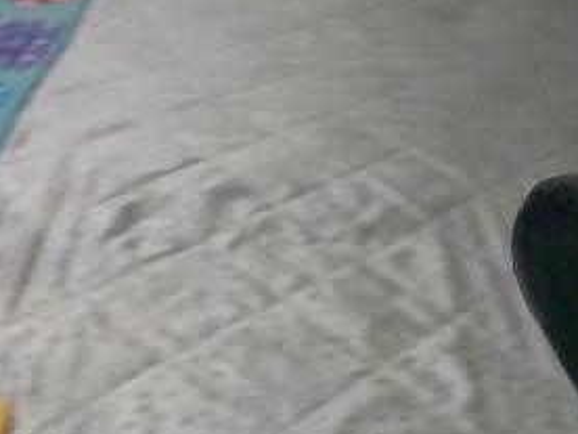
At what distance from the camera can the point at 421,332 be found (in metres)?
0.70

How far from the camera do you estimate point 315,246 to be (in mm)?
770

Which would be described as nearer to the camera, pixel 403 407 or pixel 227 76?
pixel 403 407

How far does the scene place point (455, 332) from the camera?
2.327 feet

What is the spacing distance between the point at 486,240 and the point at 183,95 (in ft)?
1.20

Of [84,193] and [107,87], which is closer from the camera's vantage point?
[84,193]

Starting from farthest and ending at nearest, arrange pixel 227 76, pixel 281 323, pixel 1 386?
pixel 227 76 → pixel 281 323 → pixel 1 386

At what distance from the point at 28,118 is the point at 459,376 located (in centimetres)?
48.7

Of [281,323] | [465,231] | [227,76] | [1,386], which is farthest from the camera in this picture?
[227,76]

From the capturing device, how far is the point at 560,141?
3.350 feet

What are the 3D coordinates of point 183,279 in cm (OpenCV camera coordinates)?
(-8.7, 5.1, 70.2)

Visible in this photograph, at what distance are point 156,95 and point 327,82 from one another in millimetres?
220

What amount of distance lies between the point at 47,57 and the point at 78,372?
1.589ft

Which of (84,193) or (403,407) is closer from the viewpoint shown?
(403,407)

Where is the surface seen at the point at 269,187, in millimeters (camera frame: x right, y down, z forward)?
(-20, -29, 833)

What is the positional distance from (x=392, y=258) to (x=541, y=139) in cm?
33.9

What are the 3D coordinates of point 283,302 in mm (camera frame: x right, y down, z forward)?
(-5, 68, 702)

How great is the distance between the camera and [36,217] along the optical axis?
2.403 ft

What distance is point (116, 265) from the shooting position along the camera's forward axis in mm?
701

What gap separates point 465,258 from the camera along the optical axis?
79.3 centimetres

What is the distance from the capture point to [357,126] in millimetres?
963

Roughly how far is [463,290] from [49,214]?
36.3 centimetres

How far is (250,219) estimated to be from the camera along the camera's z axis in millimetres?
786
